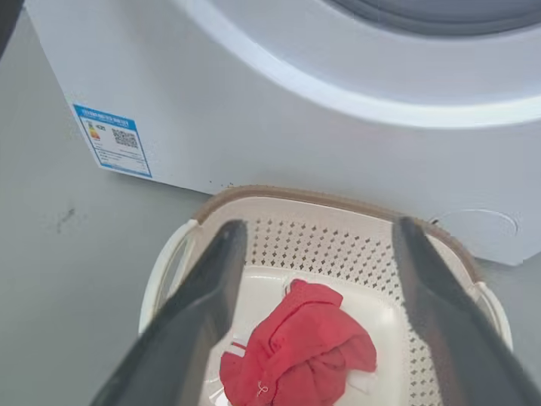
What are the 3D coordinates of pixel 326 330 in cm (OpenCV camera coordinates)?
(5.6, 12.9, 36.7)

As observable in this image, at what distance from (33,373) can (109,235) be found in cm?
17.1

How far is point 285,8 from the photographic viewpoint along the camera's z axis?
0.993ft

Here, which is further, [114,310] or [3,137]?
[3,137]

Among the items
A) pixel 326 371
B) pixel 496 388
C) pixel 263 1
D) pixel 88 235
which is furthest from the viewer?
pixel 88 235

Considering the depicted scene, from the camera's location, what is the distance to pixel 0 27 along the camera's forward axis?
244mm

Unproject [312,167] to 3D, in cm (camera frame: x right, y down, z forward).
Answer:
(4.8, -4.1, 42.4)

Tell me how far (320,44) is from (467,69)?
0.421 ft

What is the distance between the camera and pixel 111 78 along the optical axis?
15.32 inches

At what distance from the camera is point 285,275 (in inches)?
19.20

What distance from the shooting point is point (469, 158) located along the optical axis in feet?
1.157

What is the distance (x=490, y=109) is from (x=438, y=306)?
311mm

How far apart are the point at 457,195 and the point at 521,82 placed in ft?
0.483

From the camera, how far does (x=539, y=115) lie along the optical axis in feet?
0.956

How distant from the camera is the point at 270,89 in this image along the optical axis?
348mm

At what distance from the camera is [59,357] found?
43.5 centimetres

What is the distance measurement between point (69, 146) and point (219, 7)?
0.372m

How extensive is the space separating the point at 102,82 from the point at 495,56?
14.50 inches

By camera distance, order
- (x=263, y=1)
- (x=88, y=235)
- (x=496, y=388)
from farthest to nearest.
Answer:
(x=88, y=235), (x=263, y=1), (x=496, y=388)

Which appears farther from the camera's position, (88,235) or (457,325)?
(88,235)

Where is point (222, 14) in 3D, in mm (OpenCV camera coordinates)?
(-40, -157, 320)

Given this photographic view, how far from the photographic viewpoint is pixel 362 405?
0.414m

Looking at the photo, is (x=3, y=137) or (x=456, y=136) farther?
(x=3, y=137)
